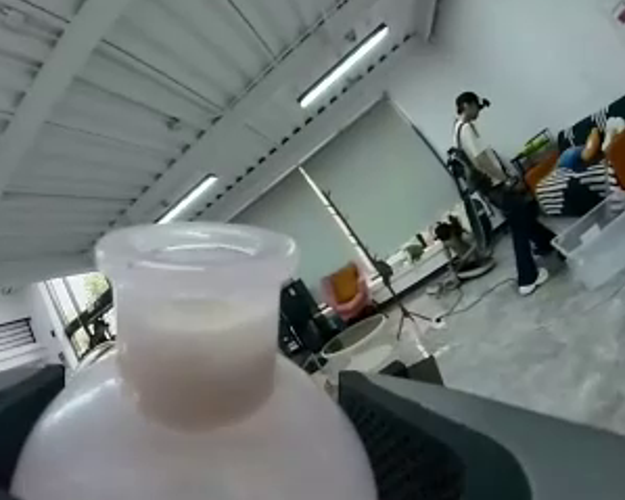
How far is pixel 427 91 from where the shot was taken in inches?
166.82

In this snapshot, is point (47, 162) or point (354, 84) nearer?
point (47, 162)

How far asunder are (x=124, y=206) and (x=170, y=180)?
26.63 inches

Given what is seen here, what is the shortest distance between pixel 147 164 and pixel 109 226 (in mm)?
1215

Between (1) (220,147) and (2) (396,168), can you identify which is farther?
(2) (396,168)

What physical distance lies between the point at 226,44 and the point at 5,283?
3.412 meters

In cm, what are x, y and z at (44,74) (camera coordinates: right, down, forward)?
(-142.5, -100.6, 115.9)

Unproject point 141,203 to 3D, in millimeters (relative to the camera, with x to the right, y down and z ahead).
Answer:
(-1984, -537, 3279)

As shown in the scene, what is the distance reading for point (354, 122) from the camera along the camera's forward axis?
183.20 inches

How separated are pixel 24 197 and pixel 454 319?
12.872ft

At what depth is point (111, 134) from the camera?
6.833ft

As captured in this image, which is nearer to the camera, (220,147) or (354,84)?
(220,147)

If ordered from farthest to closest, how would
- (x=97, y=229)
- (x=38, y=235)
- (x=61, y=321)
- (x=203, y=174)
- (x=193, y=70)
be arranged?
1. (x=61, y=321)
2. (x=203, y=174)
3. (x=97, y=229)
4. (x=38, y=235)
5. (x=193, y=70)

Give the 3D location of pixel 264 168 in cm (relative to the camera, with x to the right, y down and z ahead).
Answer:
(-71.6, -128.3, 484.3)

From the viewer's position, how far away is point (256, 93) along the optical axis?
9.383 ft

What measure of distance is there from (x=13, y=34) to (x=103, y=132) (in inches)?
44.79

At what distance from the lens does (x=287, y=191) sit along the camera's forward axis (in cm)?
496.4

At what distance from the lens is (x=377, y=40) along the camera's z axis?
276.8 centimetres

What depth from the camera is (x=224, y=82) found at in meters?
2.516

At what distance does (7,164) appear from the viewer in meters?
1.333

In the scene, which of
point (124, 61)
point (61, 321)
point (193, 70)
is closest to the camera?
point (124, 61)

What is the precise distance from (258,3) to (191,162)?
69.33 inches

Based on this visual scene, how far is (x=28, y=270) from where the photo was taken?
265.2 centimetres
